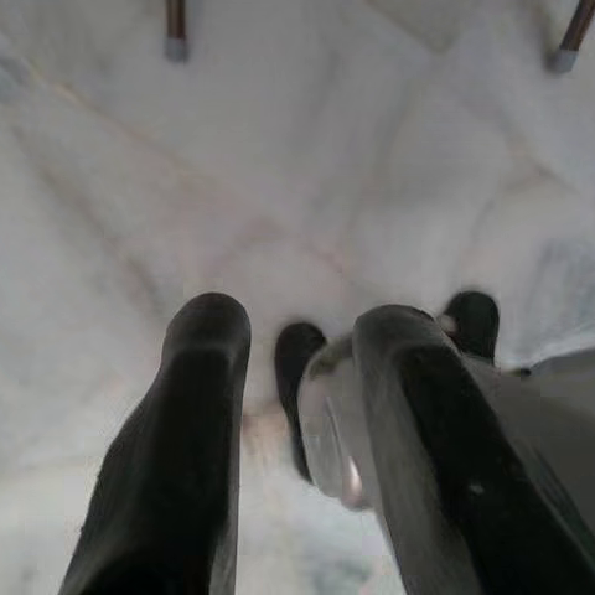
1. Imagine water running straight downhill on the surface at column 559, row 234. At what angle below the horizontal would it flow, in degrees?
0
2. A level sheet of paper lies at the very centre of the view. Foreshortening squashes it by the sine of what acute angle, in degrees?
83
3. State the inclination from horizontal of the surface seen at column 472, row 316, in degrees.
19
